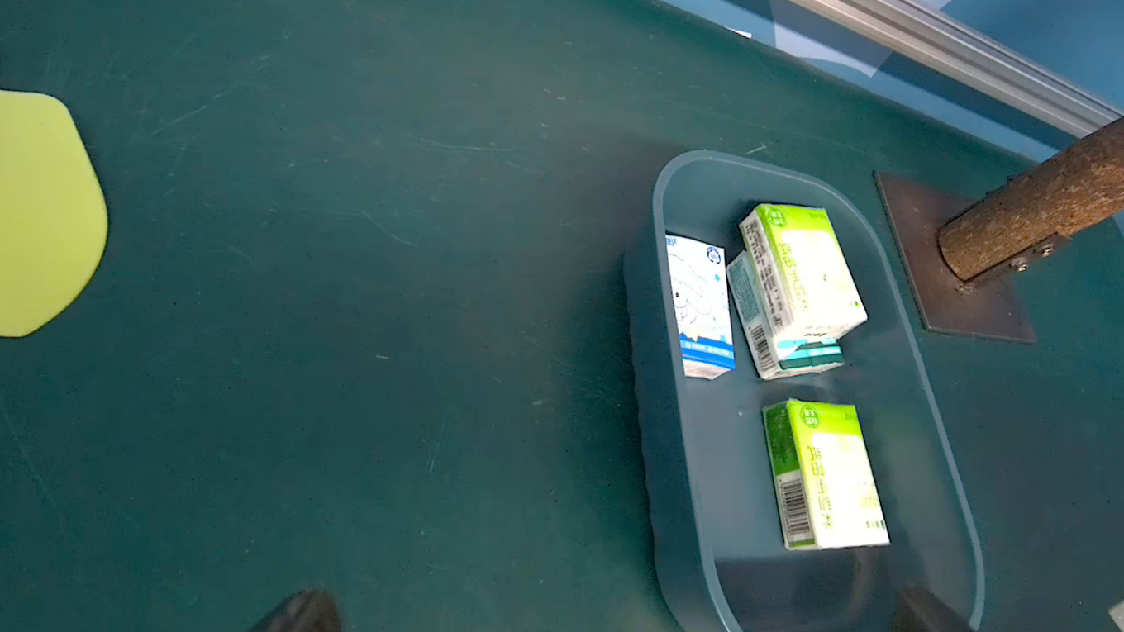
To set a cup down as far from the tilted green packet at column 802, row 274 as possible, which side of the image should it go on, right or left?
(A) left
(B) right
A
When handing tools across in bottom-to-top image order, which of the light-blue packet at column 697, row 306 or the flat green packet at column 824, row 472 passes over last?
(A) the flat green packet
(B) the light-blue packet
B
